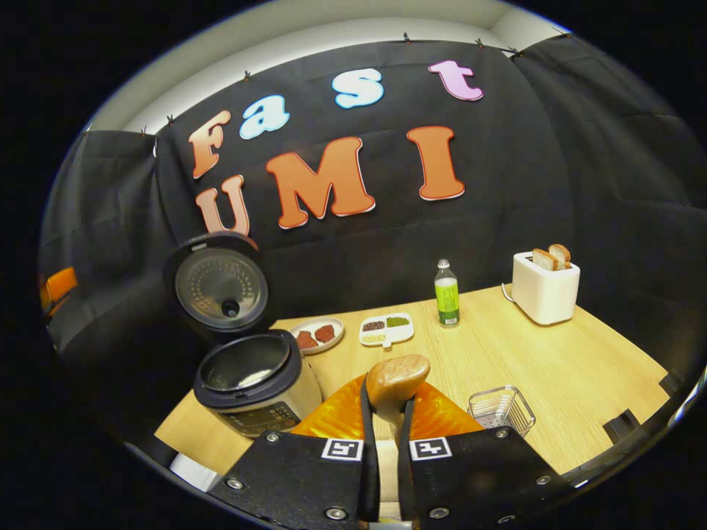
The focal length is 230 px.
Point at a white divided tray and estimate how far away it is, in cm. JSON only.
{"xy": [376, 337], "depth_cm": 64.4}
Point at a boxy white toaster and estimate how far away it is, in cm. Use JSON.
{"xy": [543, 288], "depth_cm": 47.5}
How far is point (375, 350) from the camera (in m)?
0.593
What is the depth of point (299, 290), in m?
0.919
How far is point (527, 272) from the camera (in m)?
0.553
